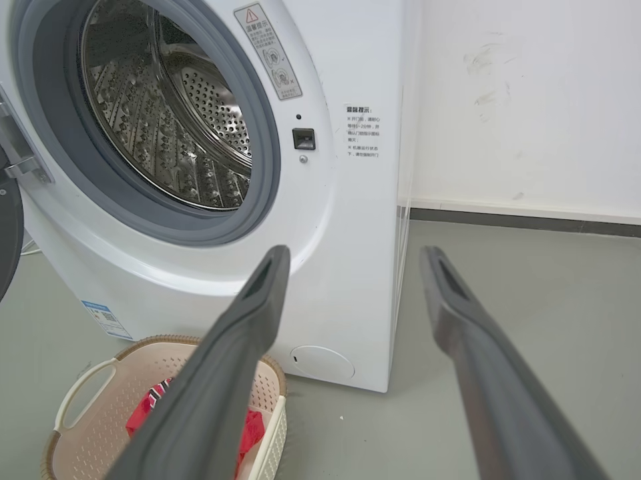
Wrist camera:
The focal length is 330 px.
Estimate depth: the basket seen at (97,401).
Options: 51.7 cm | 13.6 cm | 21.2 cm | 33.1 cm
51.7 cm
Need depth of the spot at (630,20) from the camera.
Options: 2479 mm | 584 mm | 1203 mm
584 mm
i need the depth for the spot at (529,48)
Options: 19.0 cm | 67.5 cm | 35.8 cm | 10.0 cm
67.5 cm
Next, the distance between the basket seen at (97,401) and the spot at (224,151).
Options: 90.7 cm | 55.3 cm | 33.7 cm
55.3 cm
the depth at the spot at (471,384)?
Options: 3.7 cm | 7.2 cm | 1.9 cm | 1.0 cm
7.2 cm
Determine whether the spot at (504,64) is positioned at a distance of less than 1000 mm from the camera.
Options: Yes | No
Yes
